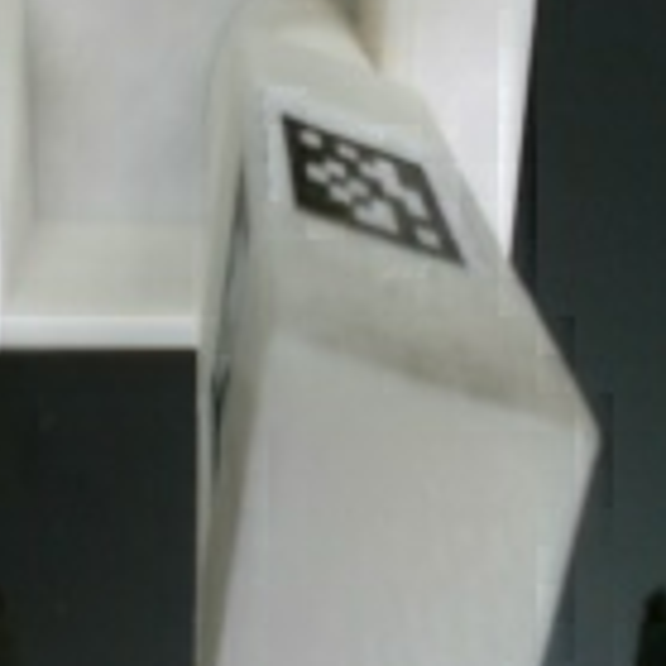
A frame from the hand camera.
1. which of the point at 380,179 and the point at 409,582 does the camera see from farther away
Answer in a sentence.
The point at 380,179 is deeper.
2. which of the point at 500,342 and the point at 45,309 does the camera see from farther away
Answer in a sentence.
The point at 45,309 is deeper.
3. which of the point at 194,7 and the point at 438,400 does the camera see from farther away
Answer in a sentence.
The point at 194,7 is deeper.
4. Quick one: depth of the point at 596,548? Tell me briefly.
Looks like 194 mm.
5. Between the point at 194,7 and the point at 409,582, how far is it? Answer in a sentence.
I get 95 mm.
